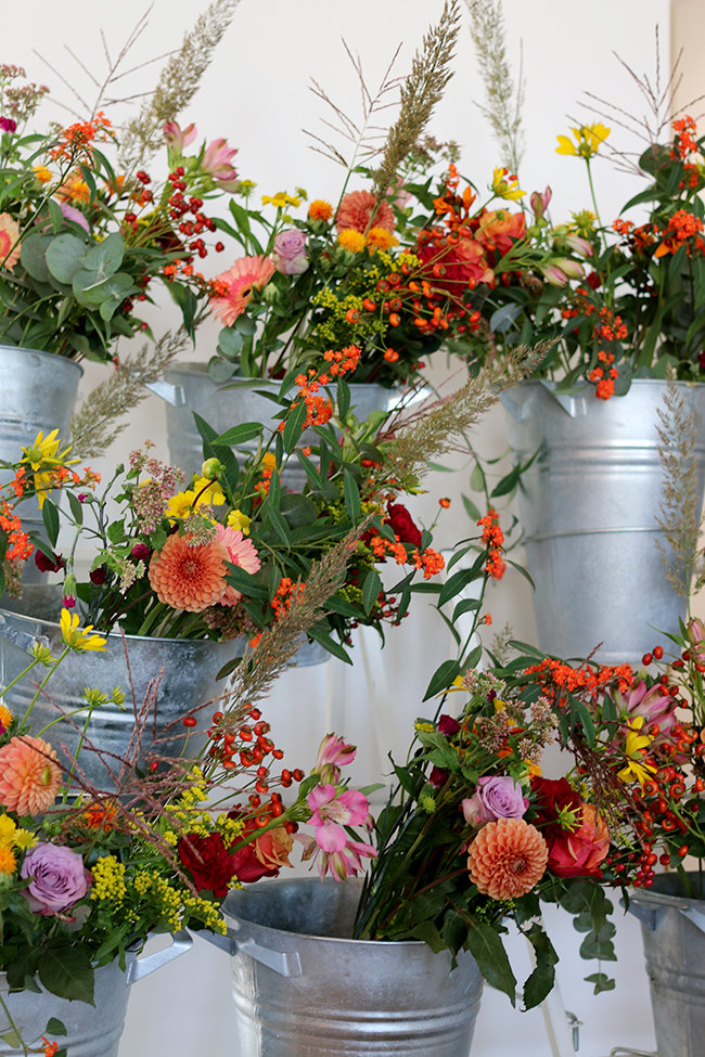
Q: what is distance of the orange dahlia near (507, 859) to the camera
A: The camera is separated from the orange dahlia near (507, 859) by 1319 mm.
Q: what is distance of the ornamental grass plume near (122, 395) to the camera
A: The camera is separated from the ornamental grass plume near (122, 395) by 1452 mm.
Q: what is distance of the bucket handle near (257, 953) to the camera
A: The camera is separated from the bucket handle near (257, 953) by 1365 mm.
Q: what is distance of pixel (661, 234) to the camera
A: The camera is separated from pixel (661, 234) by 1779 mm.
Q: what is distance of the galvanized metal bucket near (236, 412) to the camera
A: The camera is separated from the galvanized metal bucket near (236, 412) by 1678 mm.
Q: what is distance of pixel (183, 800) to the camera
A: The camera is separated from pixel (183, 800) by 1252 mm.
